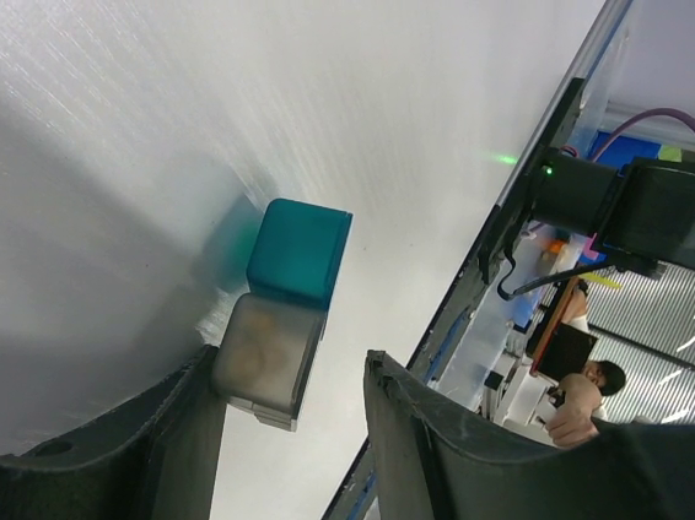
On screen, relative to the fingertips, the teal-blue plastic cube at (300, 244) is higher.
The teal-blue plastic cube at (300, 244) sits 1.7 in from the gripper's fingertips.
